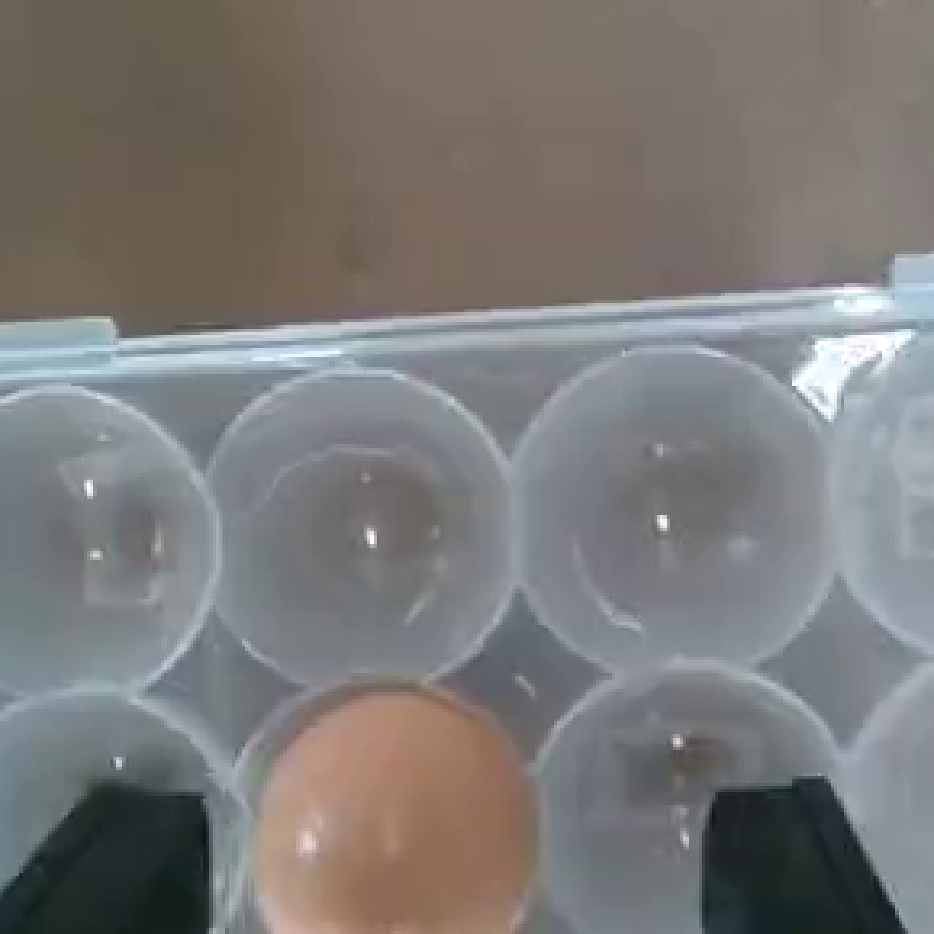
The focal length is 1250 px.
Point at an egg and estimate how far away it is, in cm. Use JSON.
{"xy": [394, 816], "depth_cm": 17.5}
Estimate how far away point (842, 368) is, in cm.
18.3
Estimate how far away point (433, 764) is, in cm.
18.0
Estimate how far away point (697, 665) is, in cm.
19.1
